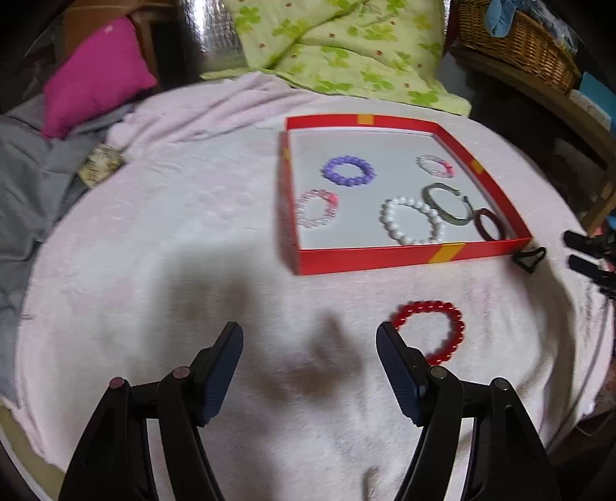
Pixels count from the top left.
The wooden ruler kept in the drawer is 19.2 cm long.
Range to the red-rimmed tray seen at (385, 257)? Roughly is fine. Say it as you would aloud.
Seventeen centimetres
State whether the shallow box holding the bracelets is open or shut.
Open.
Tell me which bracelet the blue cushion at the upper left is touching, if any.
None; the cushion is pink.
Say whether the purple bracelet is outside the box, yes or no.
No, it's inside the box.
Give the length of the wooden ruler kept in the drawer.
19.2 cm
